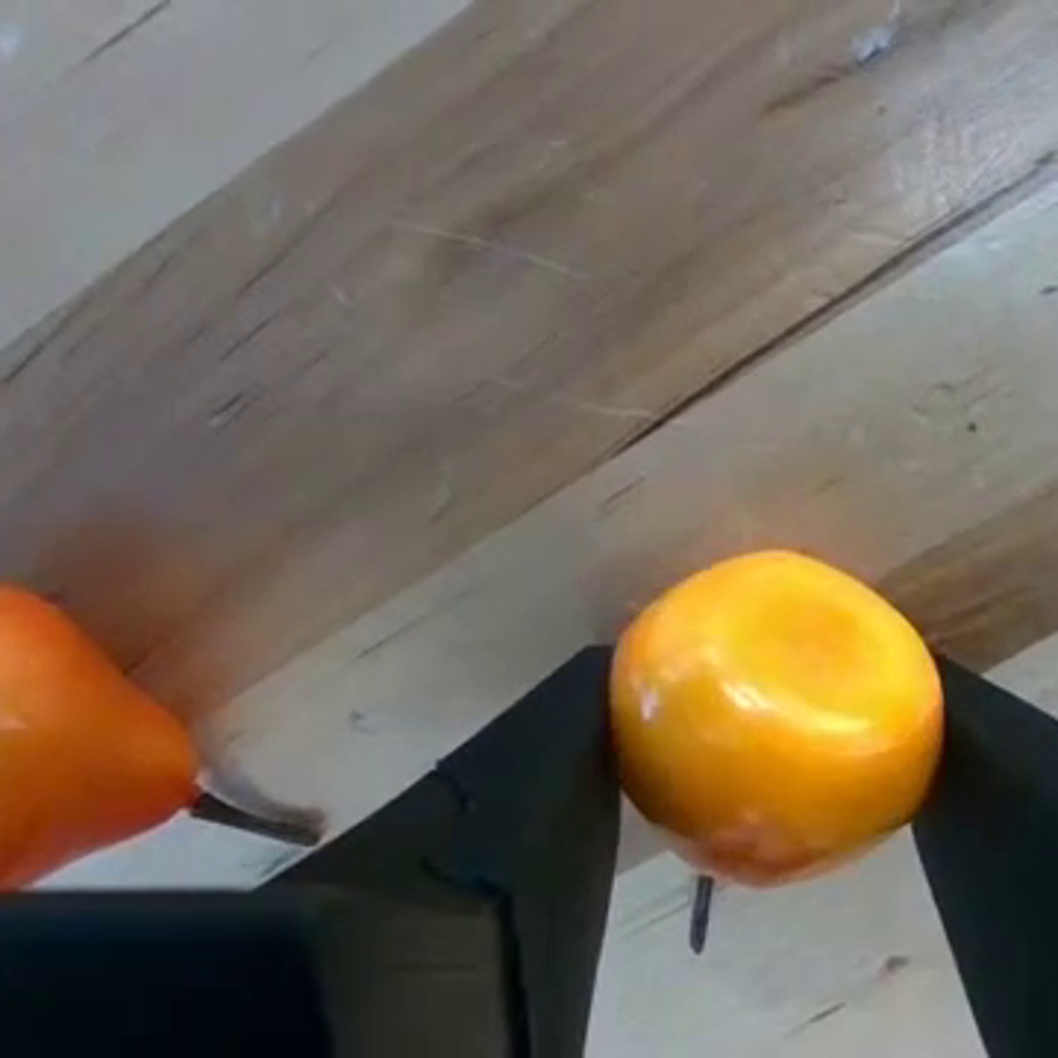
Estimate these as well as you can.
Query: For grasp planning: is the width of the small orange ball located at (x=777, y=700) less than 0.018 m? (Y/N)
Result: N
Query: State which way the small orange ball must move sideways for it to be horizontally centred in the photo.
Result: left
